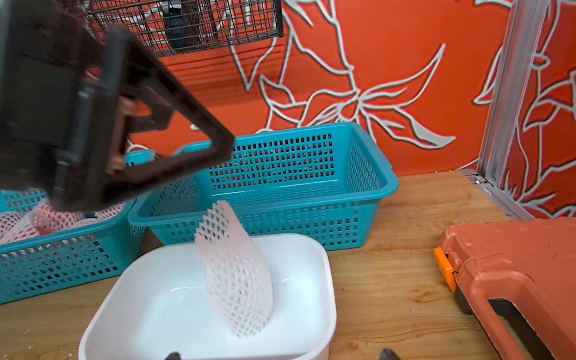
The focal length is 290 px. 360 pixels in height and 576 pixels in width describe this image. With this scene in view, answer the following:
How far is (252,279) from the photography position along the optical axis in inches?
12.16

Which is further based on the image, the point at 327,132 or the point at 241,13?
the point at 327,132

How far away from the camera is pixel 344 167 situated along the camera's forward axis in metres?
0.584

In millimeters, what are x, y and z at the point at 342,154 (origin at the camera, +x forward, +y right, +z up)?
(579, 107, 46)

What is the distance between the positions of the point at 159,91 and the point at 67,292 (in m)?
0.419

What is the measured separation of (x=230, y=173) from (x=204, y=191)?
67mm

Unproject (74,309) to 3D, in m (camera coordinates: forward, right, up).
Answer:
(0.389, -0.298, -0.169)

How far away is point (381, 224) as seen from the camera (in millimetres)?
464

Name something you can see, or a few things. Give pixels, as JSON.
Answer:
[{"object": "foam net", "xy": [236, 276]}]

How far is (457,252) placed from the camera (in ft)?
1.079

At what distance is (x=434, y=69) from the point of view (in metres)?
0.576

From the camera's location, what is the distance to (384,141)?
637 millimetres

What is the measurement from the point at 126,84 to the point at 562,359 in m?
0.349

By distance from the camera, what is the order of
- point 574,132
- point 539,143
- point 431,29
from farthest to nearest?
point 431,29 → point 539,143 → point 574,132

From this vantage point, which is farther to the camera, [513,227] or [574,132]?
[574,132]

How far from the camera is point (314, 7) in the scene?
54.1 cm

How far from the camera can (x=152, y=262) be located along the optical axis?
36.8 centimetres

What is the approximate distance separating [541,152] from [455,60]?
8.25 inches
